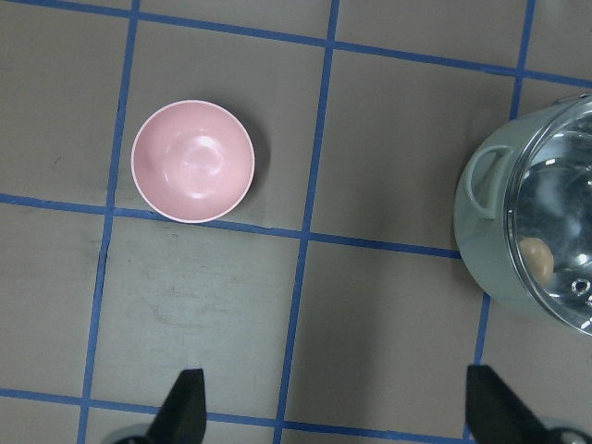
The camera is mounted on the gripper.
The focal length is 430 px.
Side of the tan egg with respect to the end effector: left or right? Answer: right
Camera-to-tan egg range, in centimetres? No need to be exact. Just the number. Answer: 50
